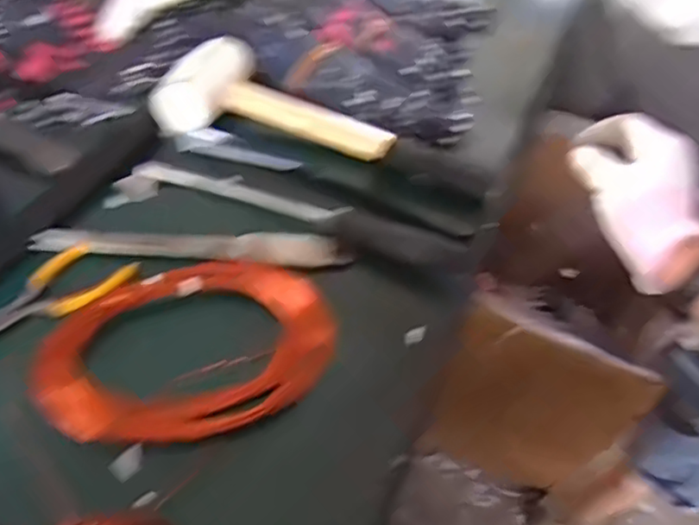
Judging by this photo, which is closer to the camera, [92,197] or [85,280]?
[85,280]

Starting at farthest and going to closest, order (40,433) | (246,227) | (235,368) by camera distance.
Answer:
(246,227)
(235,368)
(40,433)

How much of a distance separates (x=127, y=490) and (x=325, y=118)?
0.299m

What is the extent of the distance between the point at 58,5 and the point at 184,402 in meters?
0.377

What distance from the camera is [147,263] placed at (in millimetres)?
445

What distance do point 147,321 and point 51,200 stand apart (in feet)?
0.455

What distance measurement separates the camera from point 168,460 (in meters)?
0.377

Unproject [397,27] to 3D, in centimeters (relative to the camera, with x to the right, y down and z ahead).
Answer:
(4.2, -20.8, 57.8)

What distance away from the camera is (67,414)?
0.370m

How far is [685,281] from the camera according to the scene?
459 millimetres

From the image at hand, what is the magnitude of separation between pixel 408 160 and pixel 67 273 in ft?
0.846

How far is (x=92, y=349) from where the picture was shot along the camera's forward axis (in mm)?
393

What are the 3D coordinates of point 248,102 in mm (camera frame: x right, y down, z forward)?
(-79, -125, 512)

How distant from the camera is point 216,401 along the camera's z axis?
39.3 cm

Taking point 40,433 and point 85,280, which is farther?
point 85,280

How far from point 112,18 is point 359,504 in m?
0.422

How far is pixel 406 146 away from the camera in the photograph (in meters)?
0.500

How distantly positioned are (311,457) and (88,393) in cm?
13.8

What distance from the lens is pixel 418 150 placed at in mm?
497

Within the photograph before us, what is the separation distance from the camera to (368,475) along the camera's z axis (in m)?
0.397

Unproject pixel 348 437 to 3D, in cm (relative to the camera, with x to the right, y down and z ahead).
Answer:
(-0.1, 10.9, 40.3)

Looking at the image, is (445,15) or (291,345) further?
(445,15)

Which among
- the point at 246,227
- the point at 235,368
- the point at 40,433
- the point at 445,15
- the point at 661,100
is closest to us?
the point at 40,433
